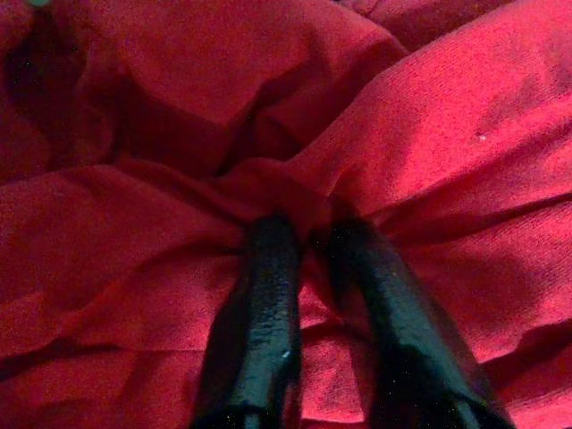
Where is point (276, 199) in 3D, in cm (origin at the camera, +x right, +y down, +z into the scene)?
(-0.2, -0.2, 9.1)

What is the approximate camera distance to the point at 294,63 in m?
0.088

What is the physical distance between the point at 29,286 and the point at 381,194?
0.276 feet

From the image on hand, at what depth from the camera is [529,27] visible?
7.5 cm

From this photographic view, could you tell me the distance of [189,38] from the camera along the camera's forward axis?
0.294ft

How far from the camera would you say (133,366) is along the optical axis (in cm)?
9.1

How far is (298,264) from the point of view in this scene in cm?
7.9

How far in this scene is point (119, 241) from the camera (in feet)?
0.289

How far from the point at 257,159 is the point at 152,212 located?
0.030 metres

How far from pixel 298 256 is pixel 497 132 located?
52 mm

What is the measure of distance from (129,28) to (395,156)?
0.239 feet

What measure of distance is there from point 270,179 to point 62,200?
51 millimetres

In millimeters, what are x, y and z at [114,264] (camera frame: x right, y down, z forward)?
(-41, 13, 87)

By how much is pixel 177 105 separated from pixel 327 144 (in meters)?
0.042

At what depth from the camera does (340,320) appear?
8.8 cm

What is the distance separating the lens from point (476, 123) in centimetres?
7.7

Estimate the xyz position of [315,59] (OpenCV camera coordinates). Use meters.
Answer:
(0.008, -0.036, 0.087)

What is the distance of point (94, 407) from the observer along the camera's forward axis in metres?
0.090
